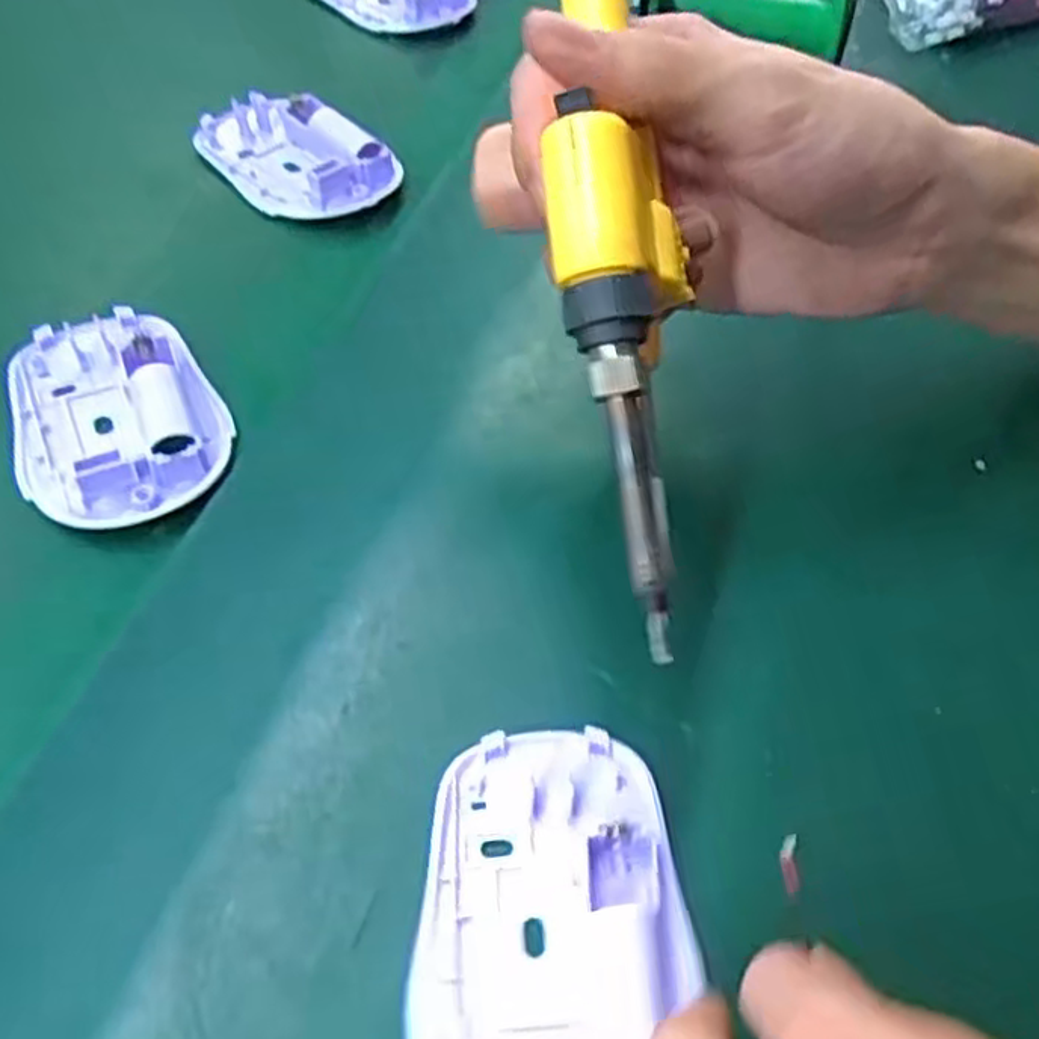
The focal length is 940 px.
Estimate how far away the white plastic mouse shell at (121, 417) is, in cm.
29.9
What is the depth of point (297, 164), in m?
0.382
